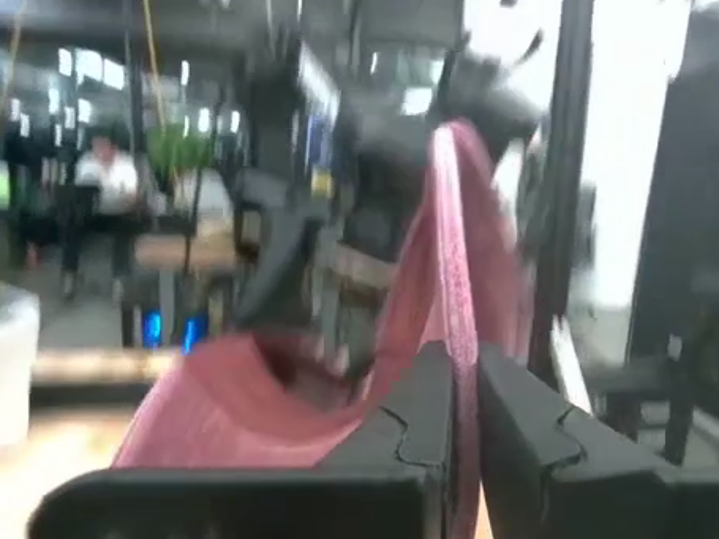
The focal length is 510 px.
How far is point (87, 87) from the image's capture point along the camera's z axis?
164.31 inches

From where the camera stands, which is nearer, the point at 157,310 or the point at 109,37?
the point at 157,310

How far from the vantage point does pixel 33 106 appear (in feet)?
13.63

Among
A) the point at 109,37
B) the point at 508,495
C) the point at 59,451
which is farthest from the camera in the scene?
the point at 109,37

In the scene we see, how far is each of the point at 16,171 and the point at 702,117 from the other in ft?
14.46

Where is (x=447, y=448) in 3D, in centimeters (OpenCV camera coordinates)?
(1.1, 2.3, 6.3)

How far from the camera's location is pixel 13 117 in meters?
4.14

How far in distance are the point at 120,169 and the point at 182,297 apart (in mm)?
2635

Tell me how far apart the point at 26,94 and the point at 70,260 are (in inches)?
50.34

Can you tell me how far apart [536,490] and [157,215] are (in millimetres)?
4467

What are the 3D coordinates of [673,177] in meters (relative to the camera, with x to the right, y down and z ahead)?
(1.612, -0.473, 2.463)

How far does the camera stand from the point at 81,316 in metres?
3.71

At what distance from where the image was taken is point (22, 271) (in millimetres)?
4292

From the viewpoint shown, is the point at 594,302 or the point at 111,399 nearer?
the point at 111,399

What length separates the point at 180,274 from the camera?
75.02 inches

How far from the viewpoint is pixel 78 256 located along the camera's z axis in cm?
427.5

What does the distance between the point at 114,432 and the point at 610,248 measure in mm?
3647

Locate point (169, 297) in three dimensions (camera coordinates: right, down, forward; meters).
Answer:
(-0.678, 0.104, 1.929)

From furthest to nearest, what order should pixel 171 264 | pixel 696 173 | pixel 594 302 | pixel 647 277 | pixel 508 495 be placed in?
1. pixel 594 302
2. pixel 647 277
3. pixel 696 173
4. pixel 171 264
5. pixel 508 495

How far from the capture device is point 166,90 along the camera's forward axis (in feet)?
13.80

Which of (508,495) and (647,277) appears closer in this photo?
(508,495)

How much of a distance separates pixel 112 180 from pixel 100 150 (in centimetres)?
26.5

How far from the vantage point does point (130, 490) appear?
0.04 metres
